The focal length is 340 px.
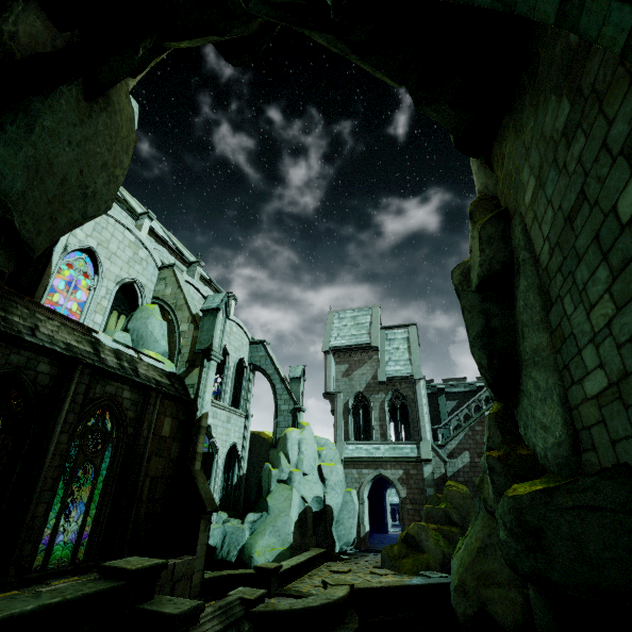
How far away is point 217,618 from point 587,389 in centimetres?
1006

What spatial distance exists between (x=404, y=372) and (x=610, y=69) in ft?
87.1

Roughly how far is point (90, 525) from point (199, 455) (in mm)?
4561

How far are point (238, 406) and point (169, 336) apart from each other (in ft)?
37.6

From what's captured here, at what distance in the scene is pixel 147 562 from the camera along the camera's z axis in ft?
22.6

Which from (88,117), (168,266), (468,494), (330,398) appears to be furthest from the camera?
(330,398)

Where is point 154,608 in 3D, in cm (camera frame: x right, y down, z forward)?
(-307, 556, 635)

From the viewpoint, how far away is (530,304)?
899 cm

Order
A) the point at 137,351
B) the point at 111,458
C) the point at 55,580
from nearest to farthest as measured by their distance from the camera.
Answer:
the point at 55,580, the point at 111,458, the point at 137,351

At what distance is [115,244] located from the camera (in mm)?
17227

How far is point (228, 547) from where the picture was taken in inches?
800

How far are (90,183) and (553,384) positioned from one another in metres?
12.6

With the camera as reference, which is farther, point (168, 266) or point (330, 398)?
point (330, 398)

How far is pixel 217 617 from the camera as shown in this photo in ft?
27.6

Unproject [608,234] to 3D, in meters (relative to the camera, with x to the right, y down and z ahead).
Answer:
(4.61, -1.28, 5.51)

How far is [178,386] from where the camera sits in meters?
15.4

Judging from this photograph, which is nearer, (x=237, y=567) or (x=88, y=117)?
(x=88, y=117)

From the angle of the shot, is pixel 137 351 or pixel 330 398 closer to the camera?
pixel 137 351

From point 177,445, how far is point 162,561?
7.62 m

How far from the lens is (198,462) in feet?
46.9

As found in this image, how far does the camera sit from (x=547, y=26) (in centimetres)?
664

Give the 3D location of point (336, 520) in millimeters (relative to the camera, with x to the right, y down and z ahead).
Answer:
(1397, 14016, 23210)

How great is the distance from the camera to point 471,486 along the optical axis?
25.6 metres
